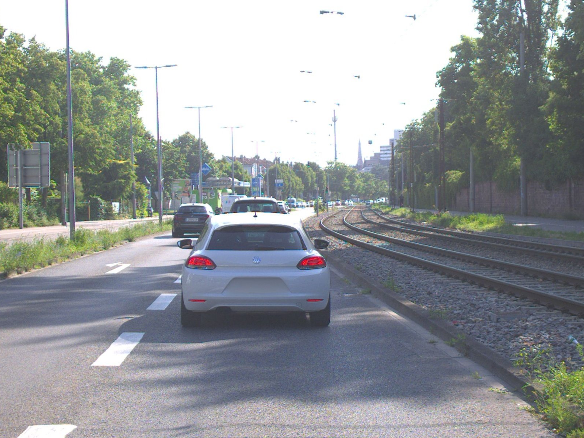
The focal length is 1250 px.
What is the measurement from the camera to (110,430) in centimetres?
844

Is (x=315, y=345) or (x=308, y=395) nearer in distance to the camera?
(x=308, y=395)

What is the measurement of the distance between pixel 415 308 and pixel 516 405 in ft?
24.1

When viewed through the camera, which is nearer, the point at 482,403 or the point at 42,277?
the point at 482,403

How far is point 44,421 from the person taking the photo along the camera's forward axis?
28.6 feet

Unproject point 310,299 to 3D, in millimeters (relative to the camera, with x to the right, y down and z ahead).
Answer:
(207, 894, 13916)

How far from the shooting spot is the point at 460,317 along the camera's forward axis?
1575cm

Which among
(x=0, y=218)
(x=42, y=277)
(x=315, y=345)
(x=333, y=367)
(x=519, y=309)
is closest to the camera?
(x=333, y=367)

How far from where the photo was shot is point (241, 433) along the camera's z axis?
27.3 feet

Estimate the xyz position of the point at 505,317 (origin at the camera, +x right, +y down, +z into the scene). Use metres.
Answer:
(2.57, 1.18, 15.05)

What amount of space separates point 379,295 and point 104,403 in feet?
37.6

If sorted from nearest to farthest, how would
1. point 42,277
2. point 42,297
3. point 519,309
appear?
point 519,309 → point 42,297 → point 42,277

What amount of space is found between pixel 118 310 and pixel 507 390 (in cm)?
910

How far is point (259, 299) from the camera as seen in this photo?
13.6 metres

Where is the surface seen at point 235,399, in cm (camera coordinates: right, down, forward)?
(-44, 139, 973)

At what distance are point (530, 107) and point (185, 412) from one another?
61510 mm

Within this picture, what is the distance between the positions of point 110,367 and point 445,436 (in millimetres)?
4444

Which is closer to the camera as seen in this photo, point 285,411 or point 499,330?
point 285,411

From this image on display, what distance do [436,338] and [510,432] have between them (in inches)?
224

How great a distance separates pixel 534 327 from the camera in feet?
45.4

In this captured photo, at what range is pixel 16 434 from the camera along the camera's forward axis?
8.17 m

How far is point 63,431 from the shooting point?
8325 millimetres

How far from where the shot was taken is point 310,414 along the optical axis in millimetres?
8971
